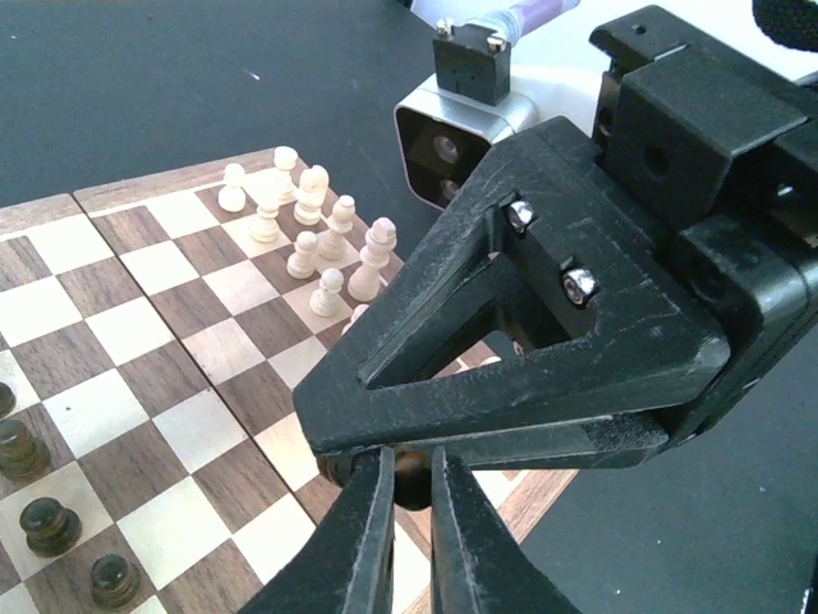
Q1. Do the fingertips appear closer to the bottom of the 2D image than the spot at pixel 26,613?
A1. No.

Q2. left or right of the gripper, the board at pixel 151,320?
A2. Left, judging by the image.

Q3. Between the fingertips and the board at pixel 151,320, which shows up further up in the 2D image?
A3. In the 2D image, the board at pixel 151,320 appears further up.

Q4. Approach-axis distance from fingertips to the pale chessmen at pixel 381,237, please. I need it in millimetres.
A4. The pale chessmen at pixel 381,237: 179 millimetres.

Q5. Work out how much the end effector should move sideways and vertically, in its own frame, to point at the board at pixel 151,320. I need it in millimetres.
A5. It's 128 millimetres to the left and 37 millimetres down in the gripper's frame.

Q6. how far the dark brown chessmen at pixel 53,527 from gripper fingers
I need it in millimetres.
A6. About 138 millimetres straight-line.

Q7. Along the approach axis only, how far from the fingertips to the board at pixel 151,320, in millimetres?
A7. Still 140 millimetres.

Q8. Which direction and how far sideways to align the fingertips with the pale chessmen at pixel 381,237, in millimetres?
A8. 19 millimetres to the left, approximately.

